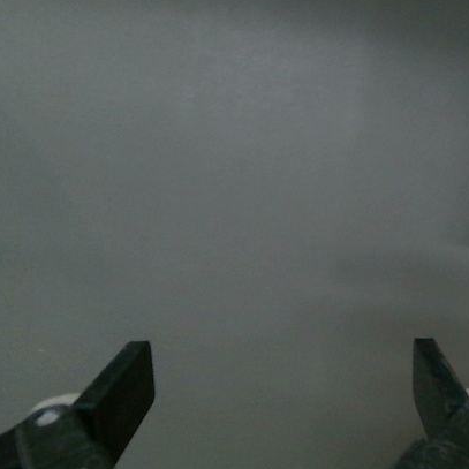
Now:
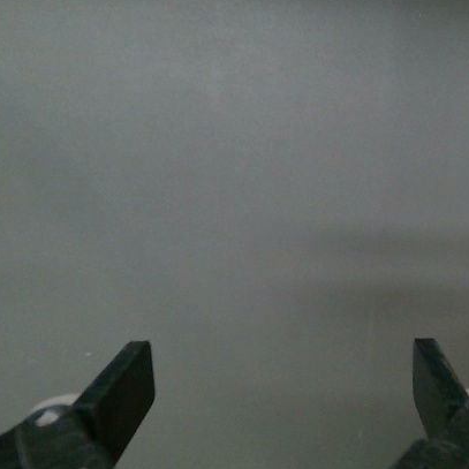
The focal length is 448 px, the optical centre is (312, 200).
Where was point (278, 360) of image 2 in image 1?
[222, 381]
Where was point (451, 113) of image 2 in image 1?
[416, 151]
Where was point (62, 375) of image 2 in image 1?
[15, 367]
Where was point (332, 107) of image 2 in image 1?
[297, 134]
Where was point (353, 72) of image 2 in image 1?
[320, 101]
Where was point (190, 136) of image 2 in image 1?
[158, 149]
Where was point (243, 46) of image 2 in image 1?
[216, 67]
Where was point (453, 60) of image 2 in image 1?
[423, 98]
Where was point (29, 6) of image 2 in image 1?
[23, 12]
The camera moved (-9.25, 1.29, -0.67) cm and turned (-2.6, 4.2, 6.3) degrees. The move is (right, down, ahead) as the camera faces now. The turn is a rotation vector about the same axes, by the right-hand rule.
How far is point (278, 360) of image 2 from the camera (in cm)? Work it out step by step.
Match in image 1: (222, 381)
Lens distortion: small
Corrected for the turn = (222, 381) rotated by (2.6, -4.2, -6.3) degrees = (209, 371)
Parallax in x = 209 - 278 = -69 px
Pixels from centre = 209 - 312 = -103 px
Depth = (focal length * move right - pixels from centre * move ahead) / parallax = (448 * (-9.25) - (-103) * (-0.67)) / (-69) = (-4144 - 69.01) / (-69) = -4213.01 / (-69) = 61.1 cm
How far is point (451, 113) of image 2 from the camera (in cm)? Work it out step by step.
Match in image 1: (416, 151)
Lens distortion: small
Corrected for the turn = (416, 151) rotated by (2.6, -4.2, -6.3) degrees = (375, 122)
Parallax in x = 375 - 451 = -76 px
Pixels from centre = 375 - 312 = 63 px
Depth = (focal length * move right - pixels from centre * move ahead) / parallax = (448 * (-9.25) - 63 * (-0.67)) / (-76) = (-4144 - (-42.21)) / (-76) = -4101.79 / (-76) = 54.0 cm
